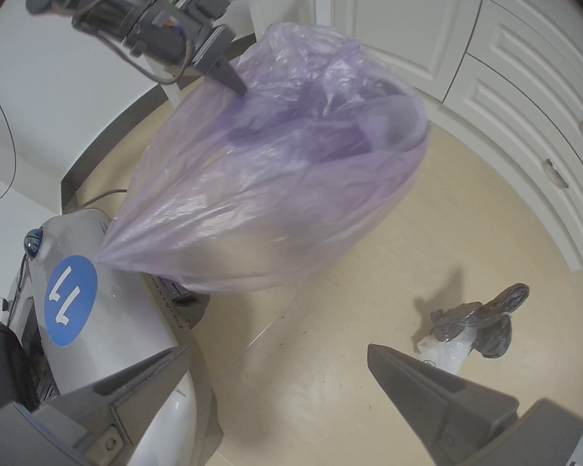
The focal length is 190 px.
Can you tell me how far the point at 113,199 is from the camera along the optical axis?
0.497m

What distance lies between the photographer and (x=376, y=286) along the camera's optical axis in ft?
1.124

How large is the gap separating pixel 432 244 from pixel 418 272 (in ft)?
0.254

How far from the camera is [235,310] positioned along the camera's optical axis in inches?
13.32

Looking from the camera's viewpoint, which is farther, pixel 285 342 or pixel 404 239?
pixel 404 239

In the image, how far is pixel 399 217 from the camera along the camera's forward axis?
0.395 meters

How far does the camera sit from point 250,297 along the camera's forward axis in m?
0.348

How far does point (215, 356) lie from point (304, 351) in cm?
17.2

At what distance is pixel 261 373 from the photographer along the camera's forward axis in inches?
11.42

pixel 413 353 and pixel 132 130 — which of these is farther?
pixel 132 130

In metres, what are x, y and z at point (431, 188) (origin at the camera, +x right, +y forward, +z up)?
(0.350, 0.421, 0.116)

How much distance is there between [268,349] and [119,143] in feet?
3.345

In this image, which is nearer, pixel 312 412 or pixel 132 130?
pixel 312 412

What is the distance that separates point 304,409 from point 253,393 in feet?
0.325

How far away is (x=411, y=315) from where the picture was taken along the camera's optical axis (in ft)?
1.034

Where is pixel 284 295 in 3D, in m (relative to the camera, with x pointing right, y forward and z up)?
(-0.011, 0.347, -0.116)

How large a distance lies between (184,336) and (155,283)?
0.233 ft

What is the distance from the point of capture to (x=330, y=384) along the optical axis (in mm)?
276

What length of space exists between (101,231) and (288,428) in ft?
1.420

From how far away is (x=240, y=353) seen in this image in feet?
1.004

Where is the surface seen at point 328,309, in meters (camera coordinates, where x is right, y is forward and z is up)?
(0.069, 0.333, -0.138)
